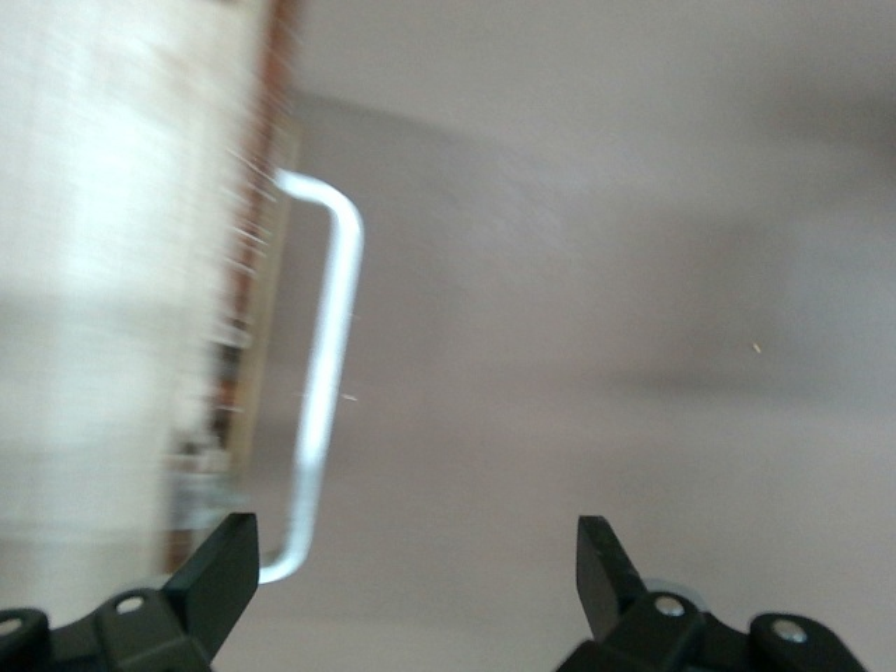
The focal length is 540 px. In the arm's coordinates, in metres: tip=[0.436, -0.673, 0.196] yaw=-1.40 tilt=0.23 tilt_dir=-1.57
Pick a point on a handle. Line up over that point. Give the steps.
Handle: at (346, 237)
Going straight down, the gripper lands at: (368, 397)
Error right in the image ≈ -0.011 m
Error up in the image ≈ 0.106 m
Image right, in the arm's axes = (cos(yaw), sin(yaw)) = (cos(-1.40), sin(-1.40)) = (0.170, -0.985)
Image up, in the arm's axes = (-sin(yaw), cos(yaw)) = (0.985, 0.170)
Move = error right × image right + error up × image up = -0.011 × (0.170, -0.985) + 0.106 × (0.985, 0.170) = (0.103, 0.029) m
Goal = tip + move = (0.436, -0.673) + (0.103, 0.029) = (0.539, -0.644) m
Length of the move = √(0.103² + 0.029²) = 0.107 m
Lined up before moving (within 0.02 m)? 0.107 ≥ 0.02, so no
